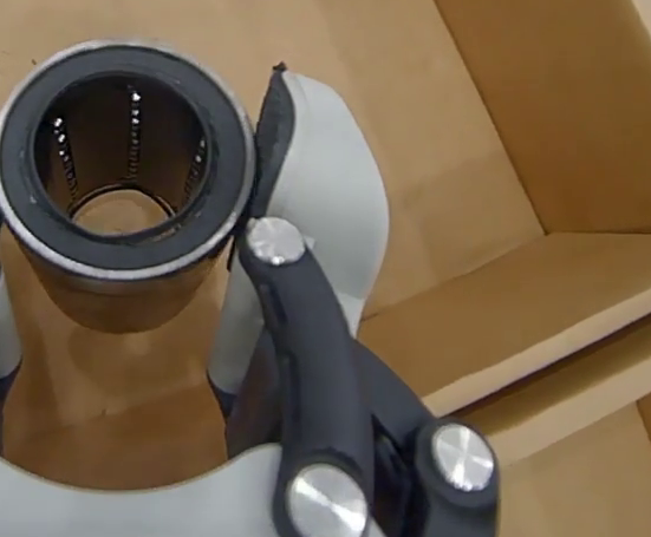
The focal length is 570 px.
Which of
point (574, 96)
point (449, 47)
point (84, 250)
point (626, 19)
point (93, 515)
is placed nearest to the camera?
point (93, 515)

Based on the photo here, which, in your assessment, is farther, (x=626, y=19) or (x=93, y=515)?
(x=626, y=19)

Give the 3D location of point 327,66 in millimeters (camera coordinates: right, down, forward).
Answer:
(3, -72, 204)

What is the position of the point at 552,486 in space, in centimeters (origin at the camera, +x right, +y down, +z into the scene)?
(7.3, 7.1, 23.8)

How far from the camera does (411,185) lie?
0.216 meters

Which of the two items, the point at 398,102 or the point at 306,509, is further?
the point at 398,102

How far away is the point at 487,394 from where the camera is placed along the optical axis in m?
0.162

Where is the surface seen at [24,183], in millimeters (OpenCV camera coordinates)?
(-54, -14, 94)

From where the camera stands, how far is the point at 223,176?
10.6 cm

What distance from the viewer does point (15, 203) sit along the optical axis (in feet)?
0.305

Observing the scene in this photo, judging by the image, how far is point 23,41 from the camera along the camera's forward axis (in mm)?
167

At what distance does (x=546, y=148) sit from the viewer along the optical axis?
212 mm

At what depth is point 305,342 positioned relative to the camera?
83 mm

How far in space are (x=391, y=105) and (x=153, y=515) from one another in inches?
6.94

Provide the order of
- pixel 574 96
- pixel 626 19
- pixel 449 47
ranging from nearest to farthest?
1. pixel 626 19
2. pixel 574 96
3. pixel 449 47

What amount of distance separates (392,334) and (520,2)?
0.113 m

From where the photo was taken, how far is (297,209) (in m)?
0.103

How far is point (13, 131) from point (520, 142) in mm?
178

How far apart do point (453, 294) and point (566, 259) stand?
3.5 cm

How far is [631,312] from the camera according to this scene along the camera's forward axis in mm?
163

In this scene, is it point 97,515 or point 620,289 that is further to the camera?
point 620,289

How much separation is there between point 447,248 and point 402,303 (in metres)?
0.026

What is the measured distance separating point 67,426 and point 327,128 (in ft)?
0.435
